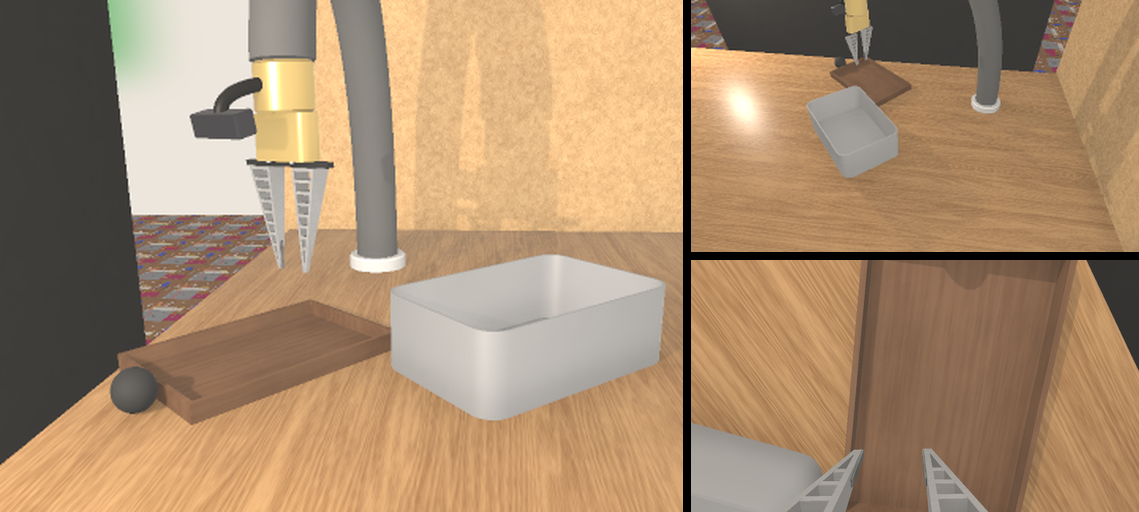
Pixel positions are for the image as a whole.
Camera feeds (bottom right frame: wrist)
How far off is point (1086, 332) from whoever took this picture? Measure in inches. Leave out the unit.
9.4

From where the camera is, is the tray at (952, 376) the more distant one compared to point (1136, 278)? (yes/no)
No.

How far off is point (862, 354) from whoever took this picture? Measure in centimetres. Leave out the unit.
23.6

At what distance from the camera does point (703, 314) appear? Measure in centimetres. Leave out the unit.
23.9

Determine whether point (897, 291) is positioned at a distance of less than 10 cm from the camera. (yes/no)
No.

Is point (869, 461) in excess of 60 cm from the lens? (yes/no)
No.

